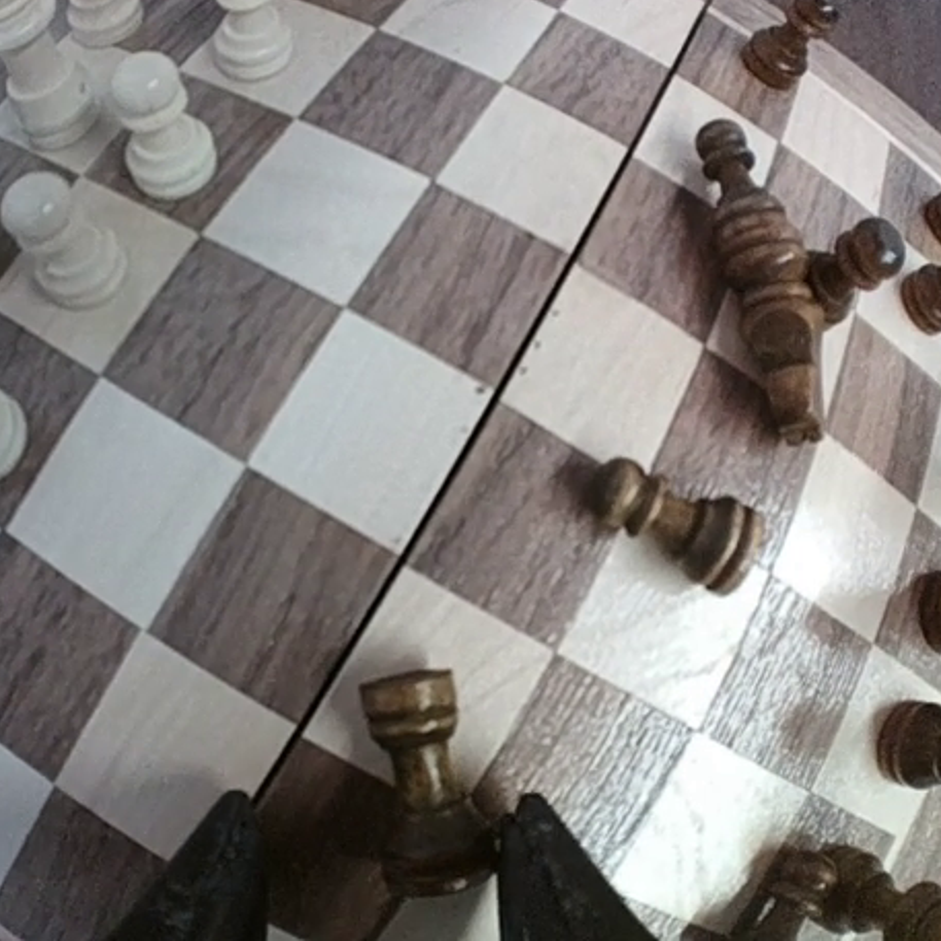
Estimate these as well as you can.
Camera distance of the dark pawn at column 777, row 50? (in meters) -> It's about 0.123 meters away.
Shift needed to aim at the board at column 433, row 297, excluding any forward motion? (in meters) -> Move 0.008 meters right and 0.065 meters up.
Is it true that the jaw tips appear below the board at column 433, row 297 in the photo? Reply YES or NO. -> YES.
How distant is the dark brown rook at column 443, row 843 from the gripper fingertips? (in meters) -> The gap is 0.010 meters.
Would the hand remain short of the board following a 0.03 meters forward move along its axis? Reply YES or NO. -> YES
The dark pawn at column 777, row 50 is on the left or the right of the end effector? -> right
